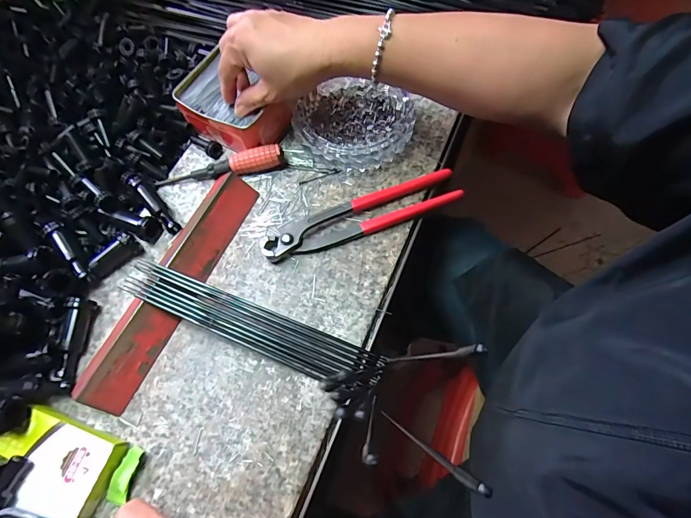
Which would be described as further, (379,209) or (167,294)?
(379,209)

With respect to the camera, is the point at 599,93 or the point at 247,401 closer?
the point at 599,93

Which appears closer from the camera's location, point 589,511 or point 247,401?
point 589,511

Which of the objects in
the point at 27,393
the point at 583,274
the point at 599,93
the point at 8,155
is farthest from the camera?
the point at 583,274

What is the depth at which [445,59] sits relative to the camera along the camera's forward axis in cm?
29.7

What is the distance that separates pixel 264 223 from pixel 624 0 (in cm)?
121.5

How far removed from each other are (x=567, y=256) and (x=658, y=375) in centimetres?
119.4

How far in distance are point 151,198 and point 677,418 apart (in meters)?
0.430

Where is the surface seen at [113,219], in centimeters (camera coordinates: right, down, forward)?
(-22.8, -3.9, 37.9)

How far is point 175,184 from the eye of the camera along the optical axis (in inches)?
15.96

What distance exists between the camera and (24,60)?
442mm

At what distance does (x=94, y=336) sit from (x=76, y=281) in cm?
5.2

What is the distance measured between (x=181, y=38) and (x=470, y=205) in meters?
1.018

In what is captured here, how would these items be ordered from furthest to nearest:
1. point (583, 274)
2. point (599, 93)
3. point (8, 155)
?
point (583, 274) → point (8, 155) → point (599, 93)

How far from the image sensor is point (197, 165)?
41.4 centimetres

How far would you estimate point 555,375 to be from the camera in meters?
0.311

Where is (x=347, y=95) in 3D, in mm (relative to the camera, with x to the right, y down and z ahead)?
(2, -182, 429)

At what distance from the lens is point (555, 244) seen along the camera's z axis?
50.65 inches

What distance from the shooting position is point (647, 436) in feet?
0.690

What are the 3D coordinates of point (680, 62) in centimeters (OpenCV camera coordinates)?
(19.9, -11.7, 22.9)

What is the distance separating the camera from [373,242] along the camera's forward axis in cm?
36.9

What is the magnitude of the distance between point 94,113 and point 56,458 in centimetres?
32.1

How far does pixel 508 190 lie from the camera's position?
48.63 inches
